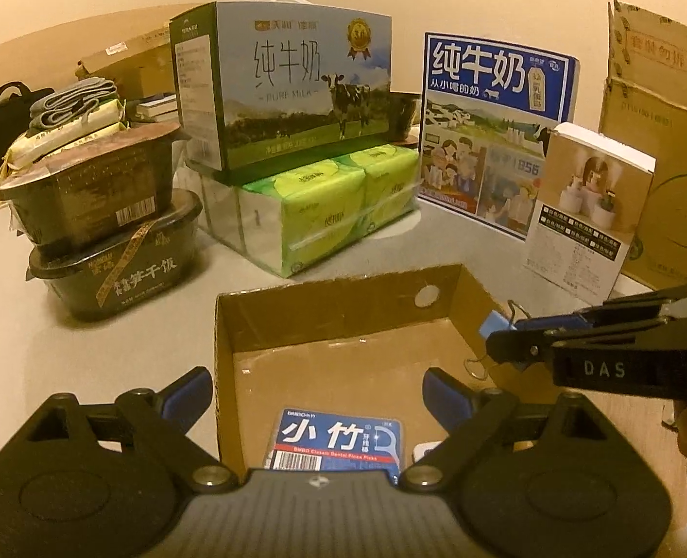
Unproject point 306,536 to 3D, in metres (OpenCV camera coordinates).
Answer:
(-0.005, 0.039, 0.045)

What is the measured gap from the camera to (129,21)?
934mm

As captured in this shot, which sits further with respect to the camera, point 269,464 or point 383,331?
point 383,331

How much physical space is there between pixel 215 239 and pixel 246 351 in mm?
221

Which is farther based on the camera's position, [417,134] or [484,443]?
[417,134]

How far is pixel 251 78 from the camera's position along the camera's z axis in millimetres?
321

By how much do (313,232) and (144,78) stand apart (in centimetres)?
94.7

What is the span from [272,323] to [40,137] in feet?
2.756

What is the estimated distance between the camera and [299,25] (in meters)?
0.326

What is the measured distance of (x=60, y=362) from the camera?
10.65 inches

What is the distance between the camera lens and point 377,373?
0.289 m

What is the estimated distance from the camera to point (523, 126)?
0.419 meters

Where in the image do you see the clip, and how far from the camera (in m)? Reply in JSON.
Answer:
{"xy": [496, 326], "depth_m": 0.214}

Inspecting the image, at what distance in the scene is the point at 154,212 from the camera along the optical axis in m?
0.336

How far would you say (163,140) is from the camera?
306mm

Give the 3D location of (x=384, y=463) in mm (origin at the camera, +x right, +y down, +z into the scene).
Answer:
(25, 108, 193)

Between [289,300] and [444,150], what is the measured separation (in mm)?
382

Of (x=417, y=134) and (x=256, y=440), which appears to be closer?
(x=256, y=440)
